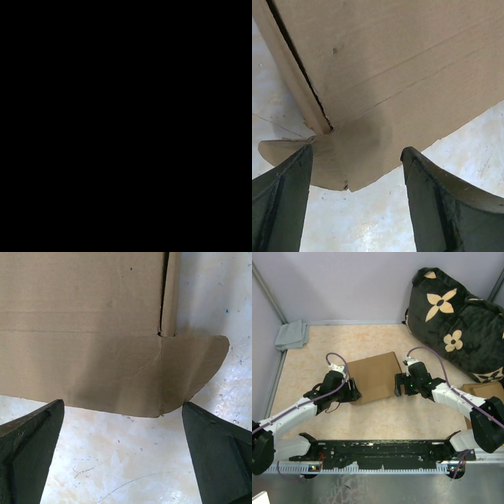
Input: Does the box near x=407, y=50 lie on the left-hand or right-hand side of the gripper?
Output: right
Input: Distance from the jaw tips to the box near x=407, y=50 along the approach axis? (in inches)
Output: 1.7 inches
